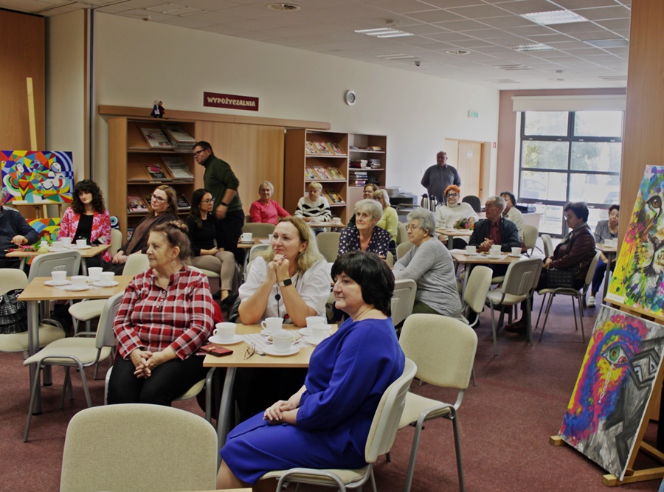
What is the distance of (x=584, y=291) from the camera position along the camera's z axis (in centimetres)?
690

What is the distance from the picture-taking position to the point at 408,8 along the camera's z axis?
7363 millimetres

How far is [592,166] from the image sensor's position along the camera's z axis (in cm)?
1516

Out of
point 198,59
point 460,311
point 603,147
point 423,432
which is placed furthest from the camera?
point 603,147

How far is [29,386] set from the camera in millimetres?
4758

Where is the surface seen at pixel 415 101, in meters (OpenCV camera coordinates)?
(1.64, -2.83, 13.16)

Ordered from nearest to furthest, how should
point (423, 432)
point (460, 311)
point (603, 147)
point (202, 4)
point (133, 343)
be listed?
point (133, 343) < point (423, 432) < point (460, 311) < point (202, 4) < point (603, 147)

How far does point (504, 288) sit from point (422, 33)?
436cm

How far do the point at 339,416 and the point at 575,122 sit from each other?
14.4 meters

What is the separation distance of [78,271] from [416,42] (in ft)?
19.7

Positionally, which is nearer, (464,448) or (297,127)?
(464,448)

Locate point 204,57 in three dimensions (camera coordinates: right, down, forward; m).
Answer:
(-1.73, -2.57, 9.15)

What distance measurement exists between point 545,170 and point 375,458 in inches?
568

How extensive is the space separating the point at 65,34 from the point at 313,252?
5.95m

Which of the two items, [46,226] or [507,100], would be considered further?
[507,100]

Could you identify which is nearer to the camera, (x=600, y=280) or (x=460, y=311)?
(x=460, y=311)

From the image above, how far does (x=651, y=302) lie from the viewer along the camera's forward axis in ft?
11.6

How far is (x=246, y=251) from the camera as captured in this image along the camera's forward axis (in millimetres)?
7312

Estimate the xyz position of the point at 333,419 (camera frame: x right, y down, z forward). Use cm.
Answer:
(1, 65, 254)

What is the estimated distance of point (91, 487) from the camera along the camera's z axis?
1.94 m

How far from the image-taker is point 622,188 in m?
4.22

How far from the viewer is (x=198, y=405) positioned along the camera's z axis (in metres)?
4.07

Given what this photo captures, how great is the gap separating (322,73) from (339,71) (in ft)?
1.47
